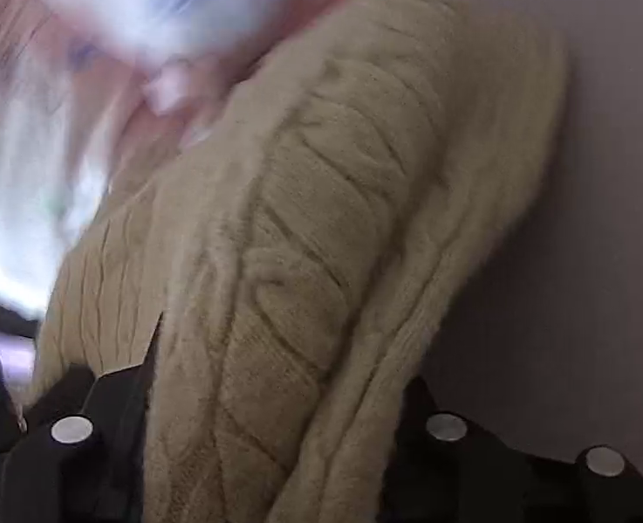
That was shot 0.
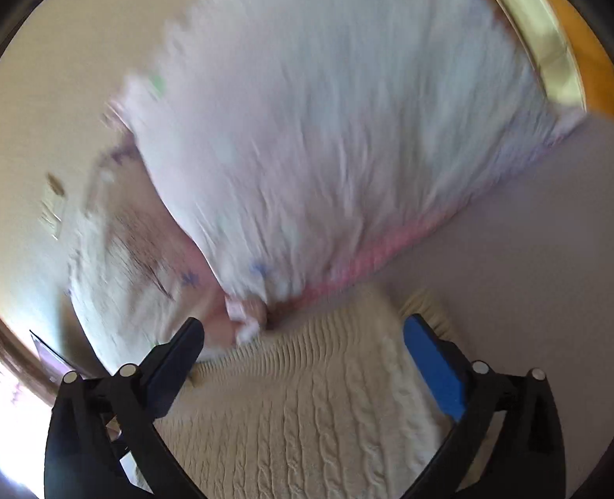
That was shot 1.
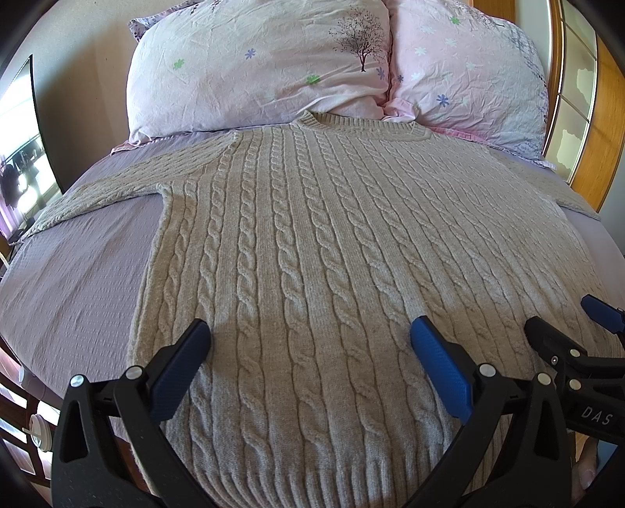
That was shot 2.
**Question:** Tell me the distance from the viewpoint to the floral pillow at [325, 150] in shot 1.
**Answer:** It's 143mm away.

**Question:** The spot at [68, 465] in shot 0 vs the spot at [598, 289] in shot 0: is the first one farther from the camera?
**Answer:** No.

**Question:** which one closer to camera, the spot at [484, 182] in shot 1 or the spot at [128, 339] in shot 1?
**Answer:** I'd say the spot at [484, 182] in shot 1.

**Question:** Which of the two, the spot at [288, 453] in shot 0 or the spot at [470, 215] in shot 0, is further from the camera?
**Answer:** My answer is the spot at [470, 215] in shot 0.

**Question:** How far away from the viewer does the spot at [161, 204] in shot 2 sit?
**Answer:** Looks like 206mm.

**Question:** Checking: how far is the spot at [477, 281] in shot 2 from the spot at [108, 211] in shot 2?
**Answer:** About 369mm.

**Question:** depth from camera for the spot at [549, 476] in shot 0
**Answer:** Estimated at 78mm.

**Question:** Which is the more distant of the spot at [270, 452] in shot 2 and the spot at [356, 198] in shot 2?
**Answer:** The farther one is the spot at [356, 198] in shot 2.

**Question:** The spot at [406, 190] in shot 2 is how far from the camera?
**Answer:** 201mm.

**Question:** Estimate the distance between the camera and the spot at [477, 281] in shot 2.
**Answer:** 130mm, roughly.

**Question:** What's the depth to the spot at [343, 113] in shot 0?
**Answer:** That's 97mm.

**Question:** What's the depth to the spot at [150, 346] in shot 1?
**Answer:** Around 289mm.

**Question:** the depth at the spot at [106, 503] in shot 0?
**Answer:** Roughly 69mm from the viewpoint.

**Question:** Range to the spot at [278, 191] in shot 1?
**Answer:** Around 163mm.

